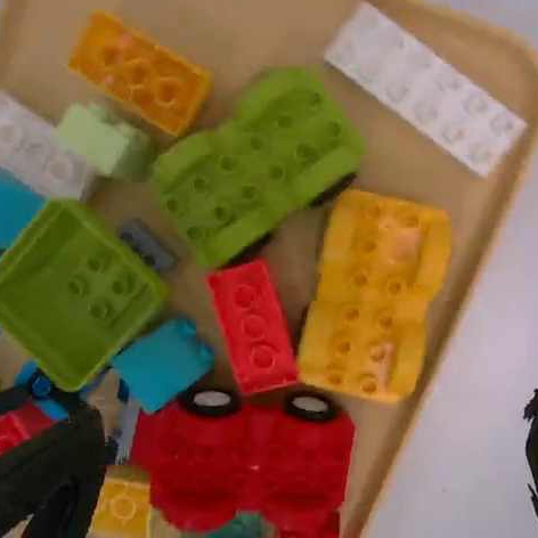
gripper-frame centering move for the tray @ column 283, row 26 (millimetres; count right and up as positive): -16, 84
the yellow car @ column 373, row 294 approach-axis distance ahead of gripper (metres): 0.111
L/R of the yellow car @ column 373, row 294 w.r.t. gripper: right
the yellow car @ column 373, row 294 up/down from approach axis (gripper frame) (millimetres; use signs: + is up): -29
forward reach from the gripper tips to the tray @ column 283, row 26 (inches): 7.1
